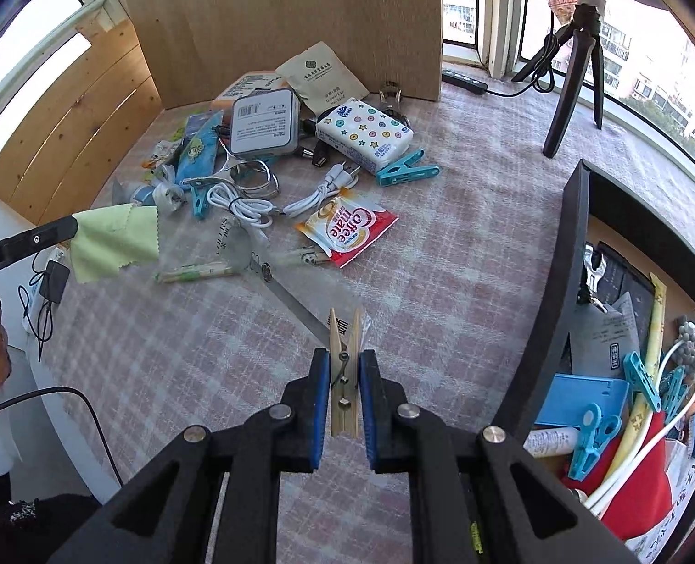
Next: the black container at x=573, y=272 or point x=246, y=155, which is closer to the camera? The black container at x=573, y=272.
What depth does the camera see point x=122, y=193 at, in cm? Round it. 27 cm.
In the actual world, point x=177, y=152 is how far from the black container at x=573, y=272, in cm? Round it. 42 cm.
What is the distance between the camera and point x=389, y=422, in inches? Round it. 3 in.
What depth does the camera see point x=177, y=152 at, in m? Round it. 0.28 m.
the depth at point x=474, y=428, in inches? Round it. 6 in.
